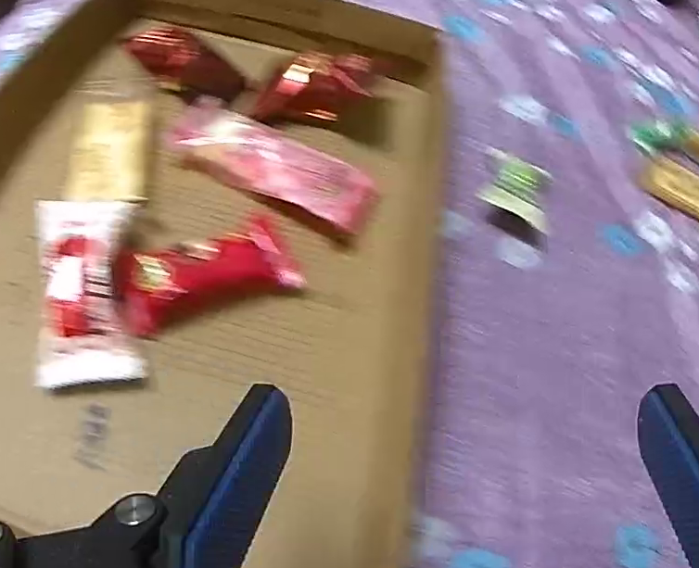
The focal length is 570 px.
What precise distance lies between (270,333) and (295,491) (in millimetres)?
63

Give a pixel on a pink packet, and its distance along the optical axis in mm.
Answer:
[274,172], 246 mm

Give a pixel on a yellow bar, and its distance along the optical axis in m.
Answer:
[108, 149], 0.241 m

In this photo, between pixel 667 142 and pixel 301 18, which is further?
pixel 667 142

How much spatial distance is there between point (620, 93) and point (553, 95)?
7.2 centimetres

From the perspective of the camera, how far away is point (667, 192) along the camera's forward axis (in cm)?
31.6

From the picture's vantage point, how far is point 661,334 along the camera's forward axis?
260mm

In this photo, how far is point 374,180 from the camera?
279 millimetres

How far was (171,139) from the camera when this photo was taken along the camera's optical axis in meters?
0.250

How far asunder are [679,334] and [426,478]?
0.161 meters

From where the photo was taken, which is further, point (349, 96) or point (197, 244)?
point (349, 96)

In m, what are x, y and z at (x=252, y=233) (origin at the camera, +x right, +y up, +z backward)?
(-0.039, 0.020, -0.227)

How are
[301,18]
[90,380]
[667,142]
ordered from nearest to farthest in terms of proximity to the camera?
1. [90,380]
2. [301,18]
3. [667,142]

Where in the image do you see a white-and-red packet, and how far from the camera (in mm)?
(80, 293), 189 mm

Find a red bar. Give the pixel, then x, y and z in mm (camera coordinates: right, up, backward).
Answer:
[200, 274], at (-56, 3, -209)

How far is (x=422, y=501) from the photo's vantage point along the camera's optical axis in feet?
0.647

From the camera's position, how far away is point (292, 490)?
0.623 feet

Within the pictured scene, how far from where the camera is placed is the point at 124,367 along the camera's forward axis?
0.620ft

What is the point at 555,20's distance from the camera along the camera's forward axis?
0.423 meters

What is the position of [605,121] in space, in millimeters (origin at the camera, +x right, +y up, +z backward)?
(172, 110, -347)

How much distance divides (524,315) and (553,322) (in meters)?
0.015

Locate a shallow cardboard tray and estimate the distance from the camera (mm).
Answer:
(432, 209), 229 mm
